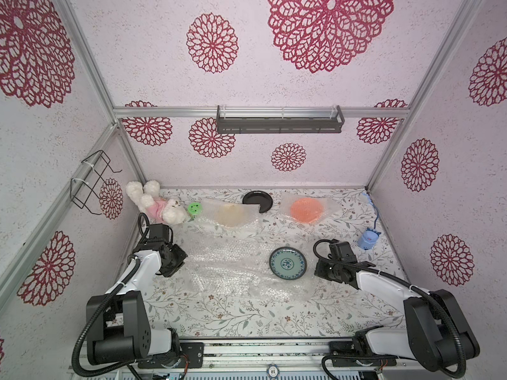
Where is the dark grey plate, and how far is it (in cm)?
(256, 196), 118.0 cm
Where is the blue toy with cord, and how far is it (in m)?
(369, 238), 0.956 m
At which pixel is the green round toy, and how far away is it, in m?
(195, 208), 1.091 m
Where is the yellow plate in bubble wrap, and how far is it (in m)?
(225, 213), 1.088 m
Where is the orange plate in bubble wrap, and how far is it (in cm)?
(309, 208), 110.8 cm
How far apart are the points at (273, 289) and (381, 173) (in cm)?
80.3
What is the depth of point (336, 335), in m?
0.796
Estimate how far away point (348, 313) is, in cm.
84.1
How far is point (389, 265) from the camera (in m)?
0.960
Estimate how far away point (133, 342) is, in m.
0.426
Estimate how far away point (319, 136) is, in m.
1.056
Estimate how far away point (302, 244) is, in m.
1.026
